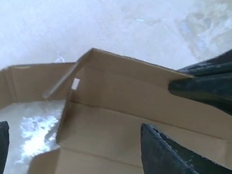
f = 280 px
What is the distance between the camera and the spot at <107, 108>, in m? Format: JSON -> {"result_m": 0.285}
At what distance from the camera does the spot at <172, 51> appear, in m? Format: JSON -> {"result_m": 0.331}
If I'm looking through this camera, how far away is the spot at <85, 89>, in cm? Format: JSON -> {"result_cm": 24.8}
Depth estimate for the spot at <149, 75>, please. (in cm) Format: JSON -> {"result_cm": 18.0}
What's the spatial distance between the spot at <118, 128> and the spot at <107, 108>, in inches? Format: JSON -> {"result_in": 1.0}
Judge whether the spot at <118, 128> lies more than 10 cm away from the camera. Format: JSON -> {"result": true}
